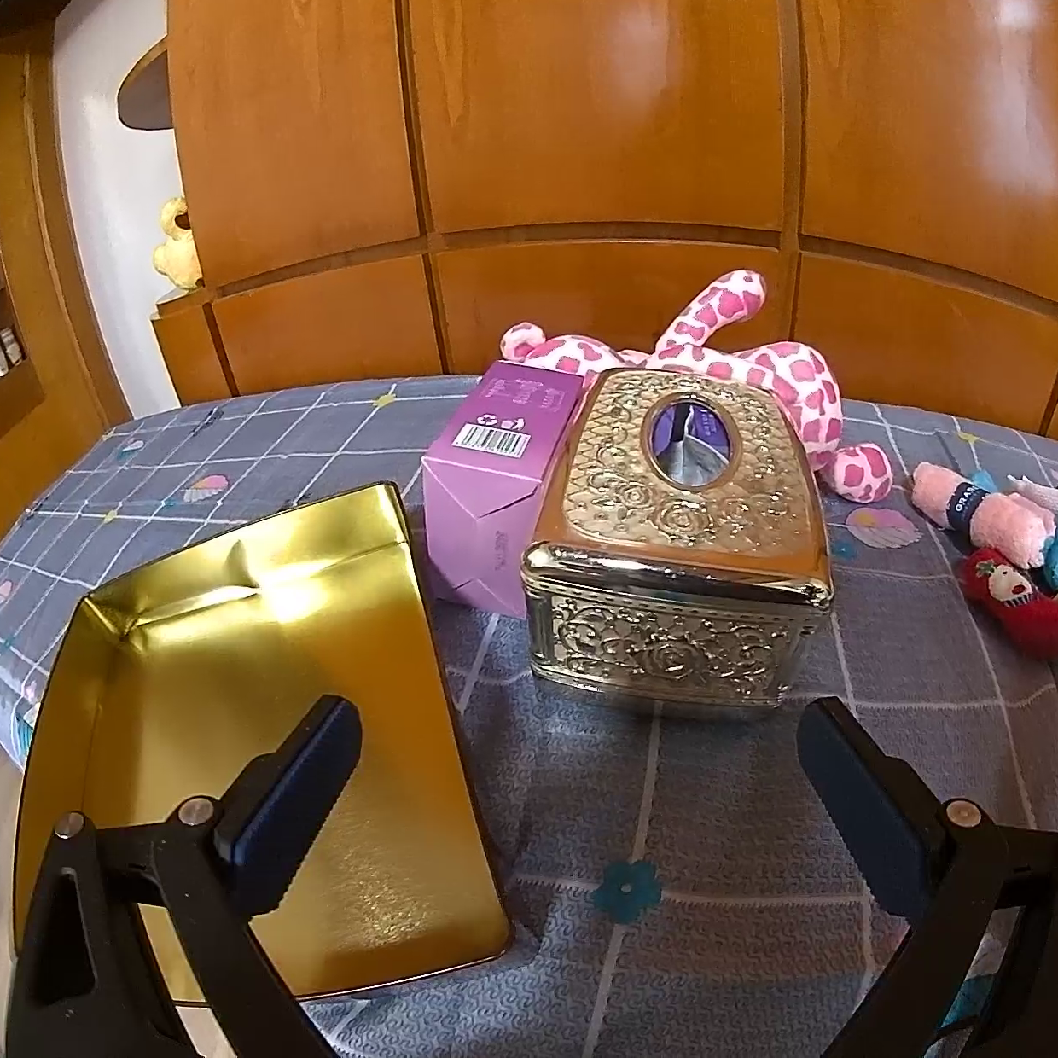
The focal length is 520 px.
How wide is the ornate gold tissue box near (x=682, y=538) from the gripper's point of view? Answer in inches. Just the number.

4.4

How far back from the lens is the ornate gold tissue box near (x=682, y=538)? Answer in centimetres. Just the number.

18.3

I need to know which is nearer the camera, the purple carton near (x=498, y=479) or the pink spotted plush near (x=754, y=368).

purple carton

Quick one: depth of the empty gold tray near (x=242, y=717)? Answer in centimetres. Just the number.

23.9

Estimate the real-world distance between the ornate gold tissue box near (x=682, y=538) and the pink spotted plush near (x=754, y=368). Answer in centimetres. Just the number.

16.4

